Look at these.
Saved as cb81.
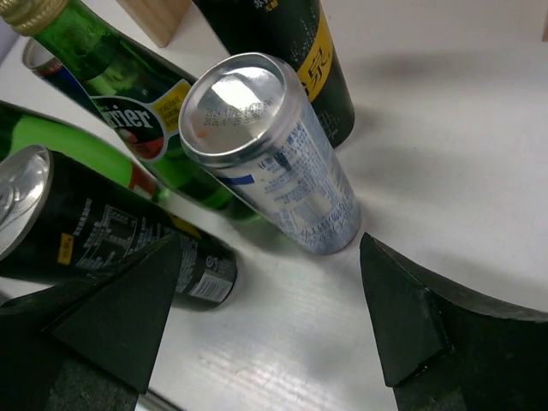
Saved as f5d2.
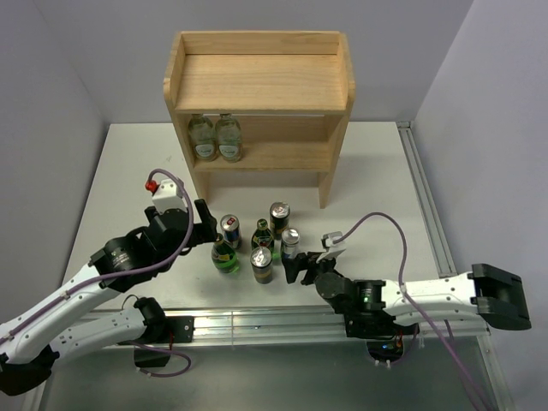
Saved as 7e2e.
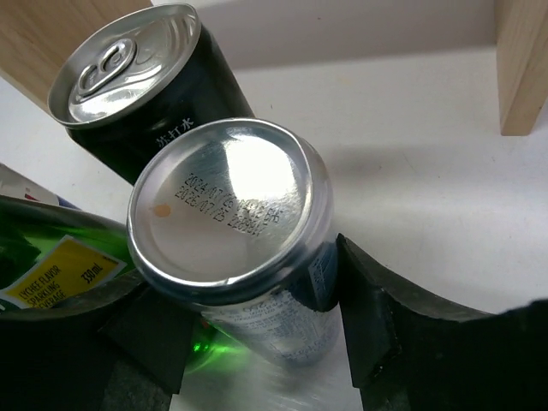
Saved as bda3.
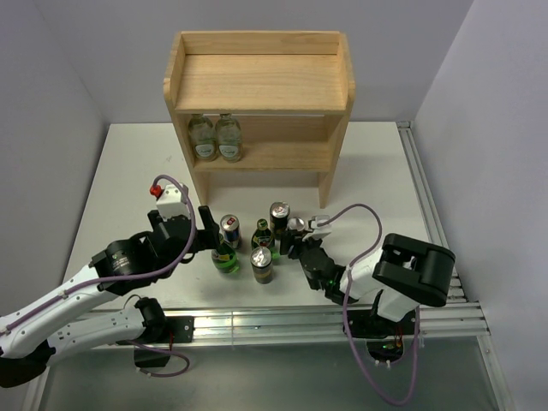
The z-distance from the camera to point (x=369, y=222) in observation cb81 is 8.9 in.
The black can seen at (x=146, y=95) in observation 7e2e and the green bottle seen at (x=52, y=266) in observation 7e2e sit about 2.7 in from each other.
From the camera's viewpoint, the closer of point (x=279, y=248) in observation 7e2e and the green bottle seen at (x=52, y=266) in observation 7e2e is point (x=279, y=248) in observation 7e2e.
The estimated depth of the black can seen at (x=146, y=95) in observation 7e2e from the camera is 3.6 in.
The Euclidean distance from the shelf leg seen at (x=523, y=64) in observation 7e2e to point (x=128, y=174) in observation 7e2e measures 7.8 in.
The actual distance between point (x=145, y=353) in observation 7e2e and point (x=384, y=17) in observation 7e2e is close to 12.7 in.
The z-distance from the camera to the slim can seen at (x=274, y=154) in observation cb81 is 4.9 in.
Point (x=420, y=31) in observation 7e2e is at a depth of 10.9 in.
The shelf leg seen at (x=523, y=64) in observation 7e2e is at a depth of 6.8 in.
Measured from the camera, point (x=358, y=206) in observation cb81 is 8.8 in away.
